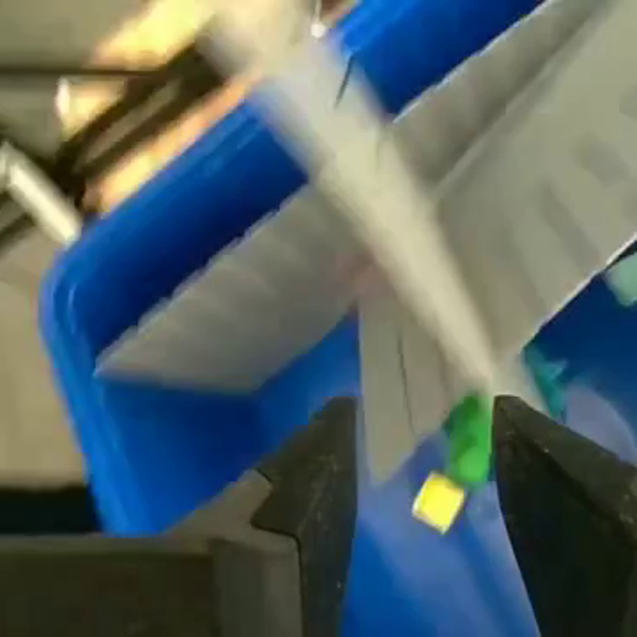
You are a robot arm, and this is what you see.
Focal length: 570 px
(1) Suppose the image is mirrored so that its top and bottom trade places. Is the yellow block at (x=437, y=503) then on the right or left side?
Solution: right
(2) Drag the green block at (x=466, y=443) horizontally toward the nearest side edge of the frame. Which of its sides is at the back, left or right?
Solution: left
